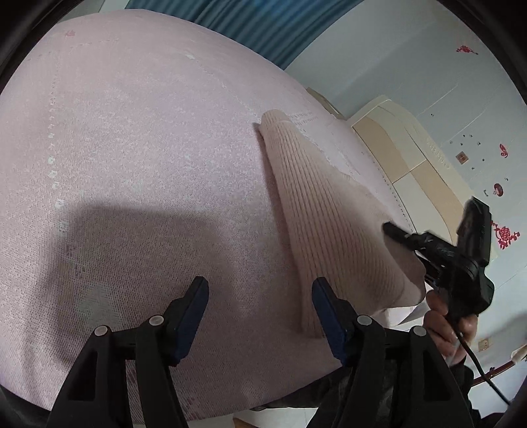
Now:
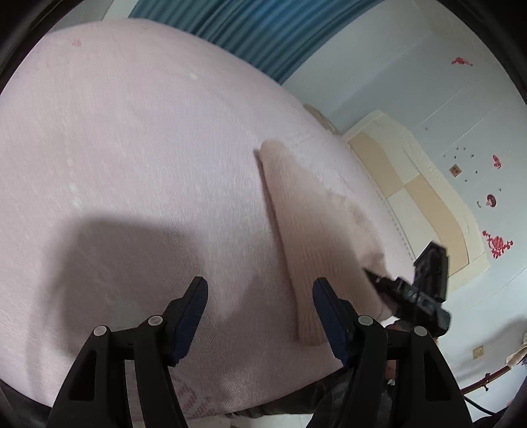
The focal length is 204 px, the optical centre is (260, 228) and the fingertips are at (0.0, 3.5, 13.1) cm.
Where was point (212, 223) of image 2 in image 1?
[202, 192]
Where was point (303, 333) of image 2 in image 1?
[306, 325]
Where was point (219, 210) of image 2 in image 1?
[211, 179]
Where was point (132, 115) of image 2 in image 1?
[121, 91]
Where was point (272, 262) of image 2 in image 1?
[272, 236]
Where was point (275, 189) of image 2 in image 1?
[276, 158]
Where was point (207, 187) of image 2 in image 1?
[198, 156]
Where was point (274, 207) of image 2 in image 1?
[275, 177]
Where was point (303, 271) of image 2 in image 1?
[307, 247]
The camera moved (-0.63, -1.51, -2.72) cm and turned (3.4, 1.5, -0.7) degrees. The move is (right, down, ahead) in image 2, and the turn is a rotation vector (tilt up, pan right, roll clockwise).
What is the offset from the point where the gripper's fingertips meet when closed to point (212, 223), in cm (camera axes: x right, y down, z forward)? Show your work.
In image 1: (202, 192)
Lens distortion: small
With the camera's turn undone = (202, 192) rotated by (-3.4, -1.5, 0.7) degrees = (197, 203)
Parallax in y = 203 − 223 = -20 px
Pixels from centre = 203 − 228 = -25 px
Depth = (focal length × move down − pixels from centre × move ahead) / parallax = (204 × (-1.51) − (-25) × (-2.72)) / (-20) = (-308.04 − 68) / (-20) = -376.04 / (-20) = 18.8 cm
Right of the camera = (x − centre x) × depth / focal length = (212 − 260) × 18.8 / 204 = -4.4 cm
Down from the camera = (y − centre y) × depth / focal length = (223 − 228) × 18.8 / 204 = -0.5 cm
From the fingertips = (right, down, depth) − fingertips = (-4.4, -0.5, 18.8) − (0.0, 3.5, 13.1) = (-4.4, -4.0, 5.7) cm
Between the fingers? no
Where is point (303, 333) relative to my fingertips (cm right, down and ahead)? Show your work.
In image 1: (306, 325)
Lens distortion: too large to triangulate
Depth ≈ 17.6 cm
Right of the camera ≈ 4.1 cm
Down from the camera ≈ 10.2 cm
From the fingertips = (right, down, depth) − fingertips = (4.1, 10.2, 17.6) − (0.0, 3.5, 13.1) = (4.1, 6.7, 4.5) cm
Between the fingers? no
